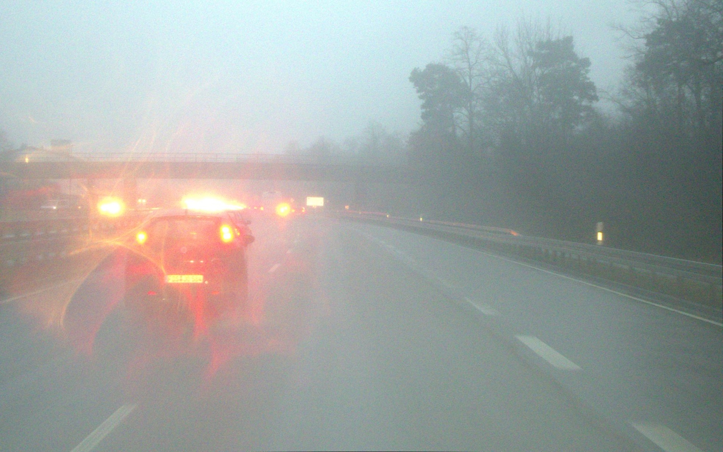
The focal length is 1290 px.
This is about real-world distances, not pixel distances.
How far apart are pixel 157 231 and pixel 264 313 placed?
5.63ft

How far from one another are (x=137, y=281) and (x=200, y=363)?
1299 millimetres

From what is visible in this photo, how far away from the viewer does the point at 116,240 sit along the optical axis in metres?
16.1

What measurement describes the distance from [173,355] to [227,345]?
687 mm

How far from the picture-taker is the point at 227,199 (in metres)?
16.6

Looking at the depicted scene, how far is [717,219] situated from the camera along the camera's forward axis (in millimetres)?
45390

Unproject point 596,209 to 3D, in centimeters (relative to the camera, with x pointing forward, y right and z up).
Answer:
(3057, 563, 29)

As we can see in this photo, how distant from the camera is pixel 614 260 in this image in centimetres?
3060

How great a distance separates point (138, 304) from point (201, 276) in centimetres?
87

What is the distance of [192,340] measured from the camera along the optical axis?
53.4 ft

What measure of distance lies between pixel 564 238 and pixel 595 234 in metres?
0.76

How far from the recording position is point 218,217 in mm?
16433

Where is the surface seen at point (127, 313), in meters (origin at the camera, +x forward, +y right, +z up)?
(16.21, -2.92, -1.15)

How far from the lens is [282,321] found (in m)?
16.3

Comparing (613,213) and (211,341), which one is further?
(613,213)

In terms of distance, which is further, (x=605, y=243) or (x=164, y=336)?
(x=605, y=243)

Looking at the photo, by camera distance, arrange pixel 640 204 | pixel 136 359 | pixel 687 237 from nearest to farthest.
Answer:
1. pixel 136 359
2. pixel 640 204
3. pixel 687 237

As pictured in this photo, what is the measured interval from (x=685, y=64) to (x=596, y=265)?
11.6 meters

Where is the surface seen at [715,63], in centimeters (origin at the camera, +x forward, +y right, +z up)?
(4008, 1106, 487)

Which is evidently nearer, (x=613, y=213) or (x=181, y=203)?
(x=181, y=203)

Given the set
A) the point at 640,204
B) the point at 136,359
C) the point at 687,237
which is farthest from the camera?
the point at 687,237

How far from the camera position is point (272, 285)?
16.4 metres

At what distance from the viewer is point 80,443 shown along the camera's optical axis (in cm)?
805
